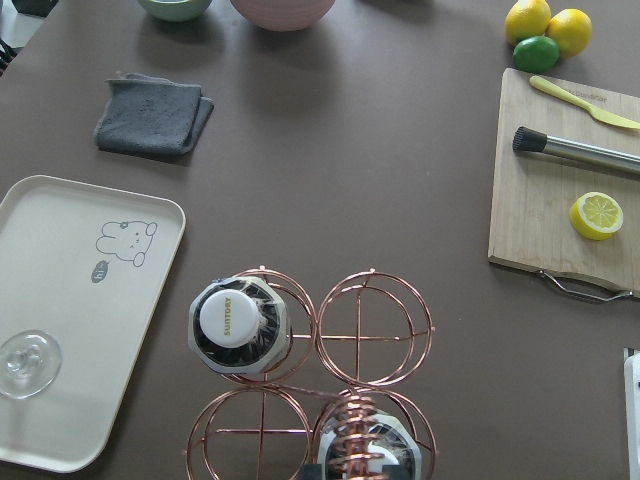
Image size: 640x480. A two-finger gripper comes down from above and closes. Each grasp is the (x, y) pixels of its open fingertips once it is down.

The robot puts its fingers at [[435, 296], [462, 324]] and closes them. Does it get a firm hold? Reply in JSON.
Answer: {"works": false, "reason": "misses"}

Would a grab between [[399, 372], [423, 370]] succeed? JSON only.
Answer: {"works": false, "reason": "slips"}

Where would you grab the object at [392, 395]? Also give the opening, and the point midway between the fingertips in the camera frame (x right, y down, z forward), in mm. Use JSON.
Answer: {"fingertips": [[402, 362], [420, 380]], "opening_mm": 27, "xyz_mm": [99, 140, 507]}

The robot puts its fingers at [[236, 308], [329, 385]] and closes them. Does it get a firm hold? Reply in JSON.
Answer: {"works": false, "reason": "finger_hits_object"}

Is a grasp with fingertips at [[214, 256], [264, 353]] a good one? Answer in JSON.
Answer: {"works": false, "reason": "slips"}

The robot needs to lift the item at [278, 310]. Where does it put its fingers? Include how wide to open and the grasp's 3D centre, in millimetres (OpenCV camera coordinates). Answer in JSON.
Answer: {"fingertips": [[177, 347], [296, 305]], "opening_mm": 90, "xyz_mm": [-60, 61, 341]}

